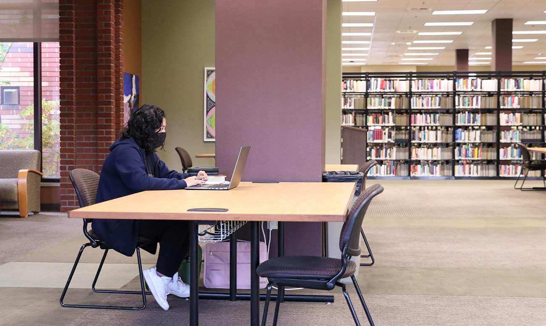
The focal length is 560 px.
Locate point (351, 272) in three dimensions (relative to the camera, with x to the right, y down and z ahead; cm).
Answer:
(33, 46, 240)

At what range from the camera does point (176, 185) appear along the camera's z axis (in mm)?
3244

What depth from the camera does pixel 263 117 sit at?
388cm

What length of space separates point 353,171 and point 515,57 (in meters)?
16.8

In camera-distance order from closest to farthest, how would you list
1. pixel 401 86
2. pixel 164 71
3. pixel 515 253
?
1. pixel 515 253
2. pixel 164 71
3. pixel 401 86

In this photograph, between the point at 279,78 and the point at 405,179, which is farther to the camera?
the point at 405,179

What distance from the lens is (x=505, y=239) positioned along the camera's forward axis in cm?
550

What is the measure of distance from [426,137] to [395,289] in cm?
947

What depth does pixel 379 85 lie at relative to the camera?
1263 cm

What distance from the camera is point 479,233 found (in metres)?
5.84

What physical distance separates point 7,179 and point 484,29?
11.5m

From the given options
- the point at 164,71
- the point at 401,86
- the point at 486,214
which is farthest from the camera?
the point at 401,86

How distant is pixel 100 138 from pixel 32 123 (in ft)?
4.10

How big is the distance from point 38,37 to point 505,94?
383 inches

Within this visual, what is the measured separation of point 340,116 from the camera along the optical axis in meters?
8.65

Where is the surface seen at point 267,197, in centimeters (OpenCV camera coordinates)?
(-3, 17, 275)

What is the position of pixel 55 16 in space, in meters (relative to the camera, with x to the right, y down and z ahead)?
(-2.85, -1.92, 7.38)

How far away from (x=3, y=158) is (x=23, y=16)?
188 centimetres

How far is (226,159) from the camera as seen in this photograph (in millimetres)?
3922

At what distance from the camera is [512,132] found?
40.8 feet

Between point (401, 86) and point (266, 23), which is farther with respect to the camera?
point (401, 86)

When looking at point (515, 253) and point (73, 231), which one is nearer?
point (515, 253)

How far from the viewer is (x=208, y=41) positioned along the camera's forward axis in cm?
855
